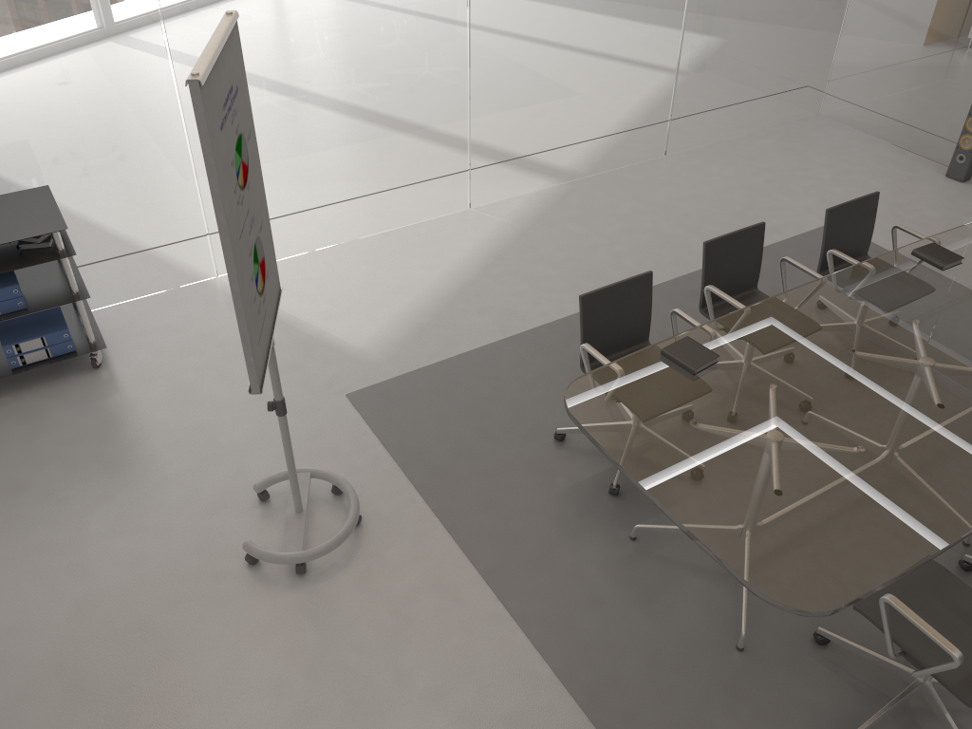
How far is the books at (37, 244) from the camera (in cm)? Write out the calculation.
Edges: (17, 246), (53, 241)
Real size: about 18.5 cm
Size in the image = sqrt((53 - 17)^2 + (246 - 241)^2) = 36 px
Focal length: about 840 px
Depth = focal length * real size / size in the image = 840 * 18.5 / 36 = 431.7 cm
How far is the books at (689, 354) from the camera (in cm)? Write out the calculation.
Edges: (667, 345), (708, 369)
Real size: about 19.8 cm
Size in the image = sqrt((708 - 667)^2 + (369 - 345)^2) = 48 px
Depth = focal length * real size / size in the image = 840 * 19.8 / 48 = 346.5 cm
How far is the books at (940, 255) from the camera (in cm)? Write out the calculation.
Edges: (917, 247), (957, 265)
Real size: about 21.8 cm
Size in the image = sqrt((957 - 917)^2 + (265 - 247)^2) = 44 px
Depth = focal length * real size / size in the image = 840 * 21.8 / 44 = 416.2 cm
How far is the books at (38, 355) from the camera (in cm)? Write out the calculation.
Edges: (9, 361), (73, 342)
Real size: about 35.6 cm
Size in the image = sqrt((73 - 9)^2 + (361 - 342)^2) = 67 px
Depth = focal length * real size / size in the image = 840 * 35.6 / 67 = 446.3 cm
